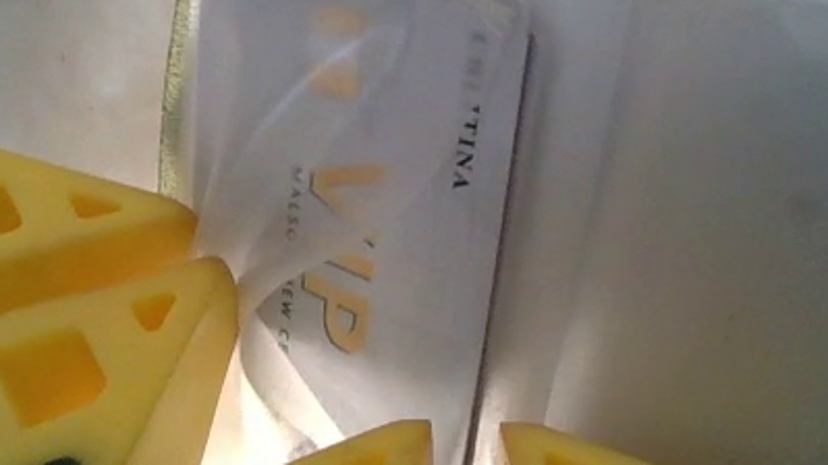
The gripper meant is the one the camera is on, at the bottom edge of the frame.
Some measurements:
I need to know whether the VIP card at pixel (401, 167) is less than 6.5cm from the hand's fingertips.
Yes.
